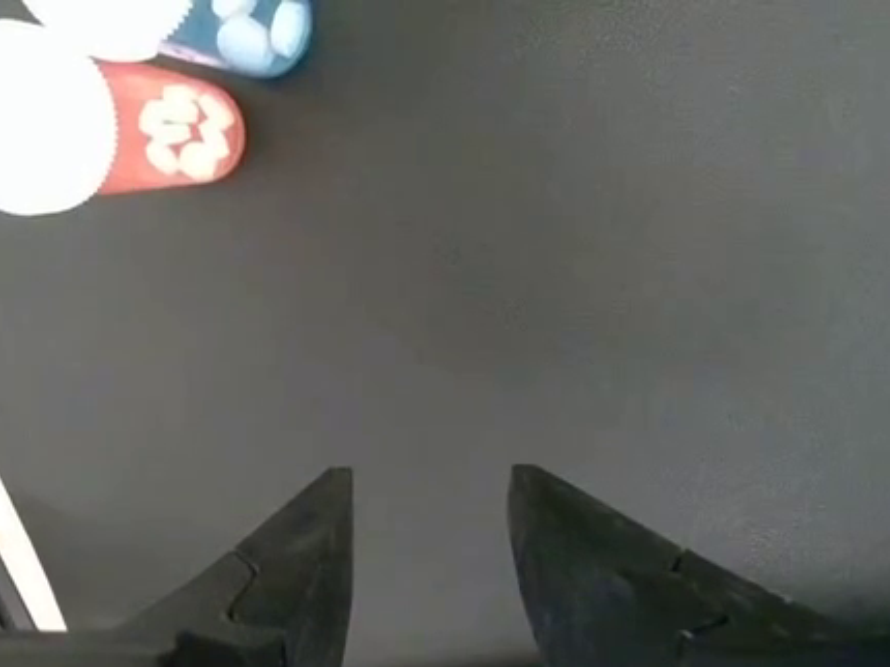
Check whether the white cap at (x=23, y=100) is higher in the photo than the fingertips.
Yes.

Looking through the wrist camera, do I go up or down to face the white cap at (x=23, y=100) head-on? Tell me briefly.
I'd say up.

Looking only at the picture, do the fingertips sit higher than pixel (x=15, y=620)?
Yes.

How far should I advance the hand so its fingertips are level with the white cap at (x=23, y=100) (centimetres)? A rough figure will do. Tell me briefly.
The white cap at (x=23, y=100) is 1 cm ahead.

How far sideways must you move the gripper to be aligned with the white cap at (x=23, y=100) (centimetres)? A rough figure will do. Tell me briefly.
About 6 cm to the left.

